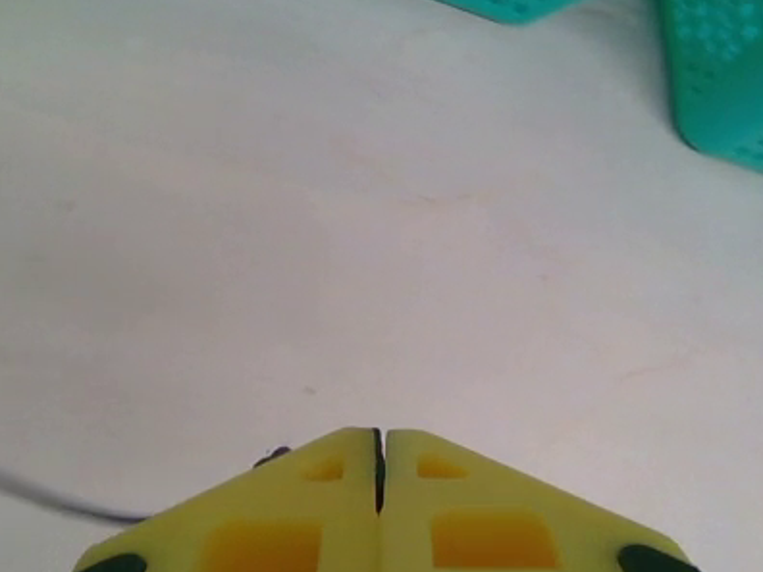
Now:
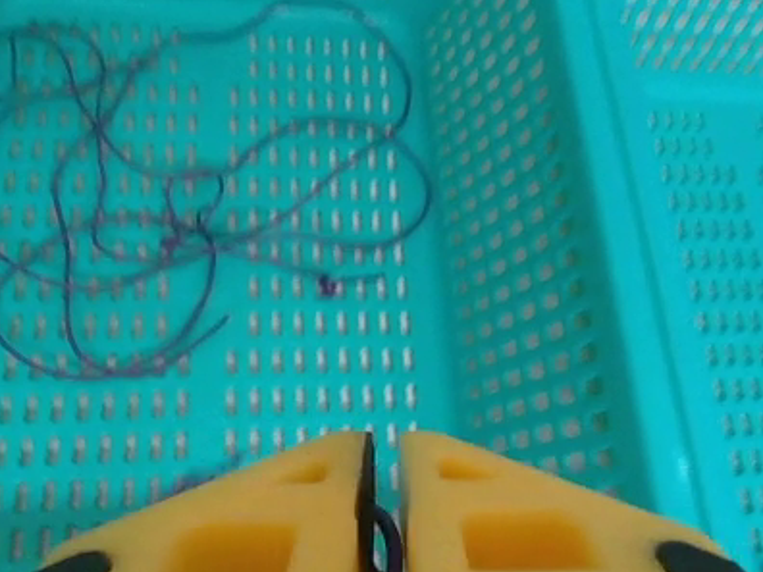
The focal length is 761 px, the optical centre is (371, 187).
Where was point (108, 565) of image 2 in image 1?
on the gripper
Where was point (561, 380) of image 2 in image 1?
out of view
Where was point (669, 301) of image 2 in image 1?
out of view
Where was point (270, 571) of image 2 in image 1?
on the gripper
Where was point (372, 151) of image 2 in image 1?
out of view
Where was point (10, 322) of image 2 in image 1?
out of view
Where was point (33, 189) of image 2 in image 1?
out of view
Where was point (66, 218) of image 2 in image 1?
out of view
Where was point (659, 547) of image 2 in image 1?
on the gripper
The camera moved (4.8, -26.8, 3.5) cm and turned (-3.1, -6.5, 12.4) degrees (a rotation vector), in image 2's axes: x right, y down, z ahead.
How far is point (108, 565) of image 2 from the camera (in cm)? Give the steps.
In image 1: it moves with the camera, so can't triangulate
Depth by eye ≈ 6.3 cm
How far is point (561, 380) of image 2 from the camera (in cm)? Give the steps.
In image 1: out of view, so can't triangulate
Depth by eye ≈ 24.9 cm
